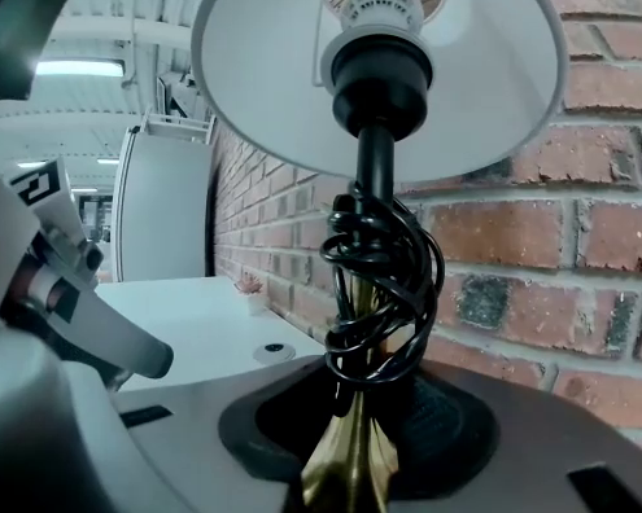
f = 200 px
What depth would a depth sensor at the camera report for the spot at pixel column 511, row 311?
Answer:
About 3.9in.
What is the true 3D distance from the spot at pixel column 462, row 360 to the spot at pixel column 511, row 179?
Answer:
About 6.1in.
In this image, is the spot at pixel column 449, row 276 over 2.4in away from the camera? (yes/no)
Answer:
Yes.
